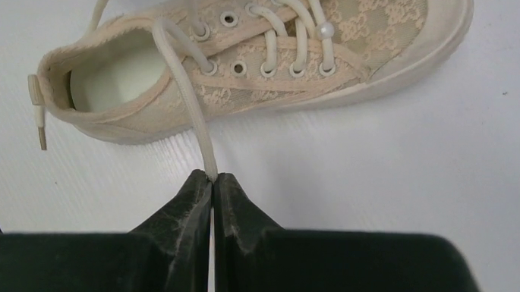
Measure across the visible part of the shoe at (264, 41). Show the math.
Actual span ≈ 21.8 cm
Edges: (40, 62), (469, 23)
Span in pixels = √((469 - 40)² + (62 - 23)²) = 431 px
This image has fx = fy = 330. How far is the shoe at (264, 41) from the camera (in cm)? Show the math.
Distance from the camera = focal length × actual span / span in pixels = 330 × 21.8 / 431 = 16.7 cm
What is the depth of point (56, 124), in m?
0.255
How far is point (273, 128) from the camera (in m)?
0.229
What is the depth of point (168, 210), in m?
0.100
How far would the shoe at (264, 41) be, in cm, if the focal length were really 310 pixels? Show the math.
Distance from the camera = focal length × actual span / span in pixels = 310 × 21.8 / 431 = 15.7 cm
